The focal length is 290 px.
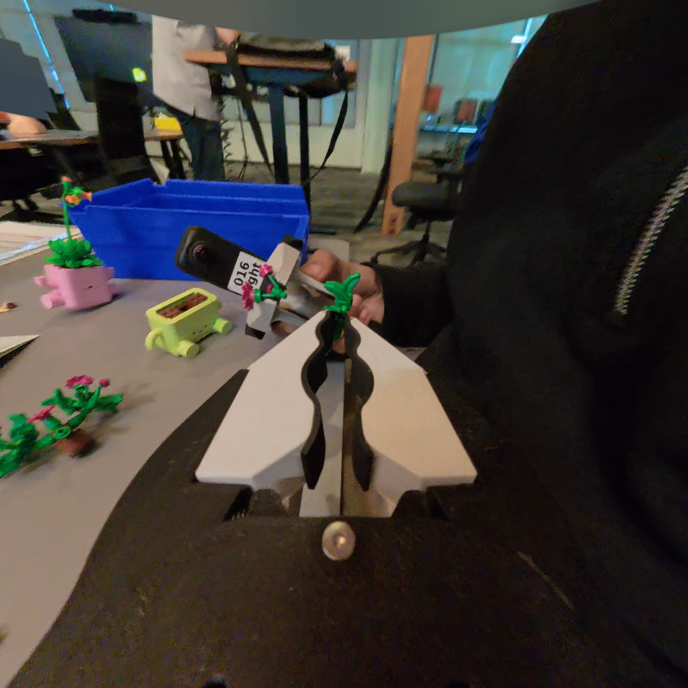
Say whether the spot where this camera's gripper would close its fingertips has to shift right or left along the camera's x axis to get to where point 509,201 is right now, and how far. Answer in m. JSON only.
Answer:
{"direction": "right", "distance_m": 0.110}

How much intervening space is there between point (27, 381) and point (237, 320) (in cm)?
19.3

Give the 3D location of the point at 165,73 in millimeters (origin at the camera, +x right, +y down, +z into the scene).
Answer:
(-900, -1367, 1458)

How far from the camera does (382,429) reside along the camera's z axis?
0.075m

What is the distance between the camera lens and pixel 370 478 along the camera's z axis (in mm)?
74

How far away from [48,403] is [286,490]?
237mm

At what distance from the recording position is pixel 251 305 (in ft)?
0.520

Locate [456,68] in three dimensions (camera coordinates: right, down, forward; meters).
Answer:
(1.872, -4.574, 4.794)

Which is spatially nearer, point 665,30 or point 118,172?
point 665,30

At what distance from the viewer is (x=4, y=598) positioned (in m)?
0.146

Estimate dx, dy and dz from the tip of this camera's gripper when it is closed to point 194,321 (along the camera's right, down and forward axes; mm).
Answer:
(-155, -8, 146)

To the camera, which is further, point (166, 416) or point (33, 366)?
point (33, 366)

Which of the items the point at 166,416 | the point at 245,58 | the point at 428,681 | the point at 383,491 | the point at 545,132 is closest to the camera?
the point at 428,681

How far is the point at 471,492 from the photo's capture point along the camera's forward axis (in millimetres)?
62

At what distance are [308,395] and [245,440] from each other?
2.1 cm

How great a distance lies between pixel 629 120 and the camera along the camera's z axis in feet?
0.427

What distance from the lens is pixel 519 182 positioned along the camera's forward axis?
18.5cm

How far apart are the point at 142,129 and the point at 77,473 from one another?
2552 millimetres

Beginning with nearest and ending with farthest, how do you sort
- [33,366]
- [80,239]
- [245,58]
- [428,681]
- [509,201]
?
1. [428,681]
2. [509,201]
3. [33,366]
4. [80,239]
5. [245,58]

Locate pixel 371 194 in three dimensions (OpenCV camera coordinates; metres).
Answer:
(0.419, -2.251, 4.353)

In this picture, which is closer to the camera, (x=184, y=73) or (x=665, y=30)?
(x=665, y=30)

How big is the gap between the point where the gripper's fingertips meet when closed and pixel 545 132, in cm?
15.9

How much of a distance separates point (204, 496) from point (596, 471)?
0.533 ft

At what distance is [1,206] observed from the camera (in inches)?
104.89

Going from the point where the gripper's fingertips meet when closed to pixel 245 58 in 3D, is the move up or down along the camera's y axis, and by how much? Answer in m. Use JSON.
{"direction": "up", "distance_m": 1.205}

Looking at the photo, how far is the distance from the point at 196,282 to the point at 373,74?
247.48 inches

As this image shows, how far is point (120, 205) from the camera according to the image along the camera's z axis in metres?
0.452
